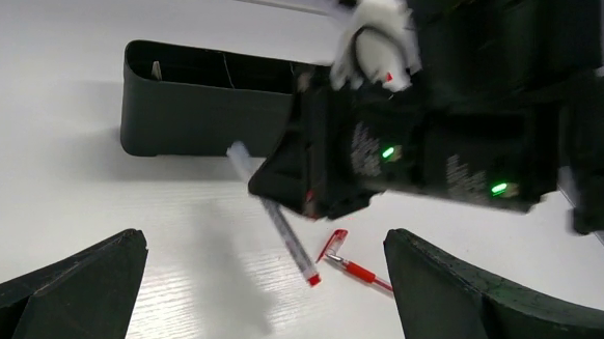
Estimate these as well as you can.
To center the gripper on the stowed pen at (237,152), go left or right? left
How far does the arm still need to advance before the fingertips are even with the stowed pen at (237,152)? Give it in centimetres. 18.1
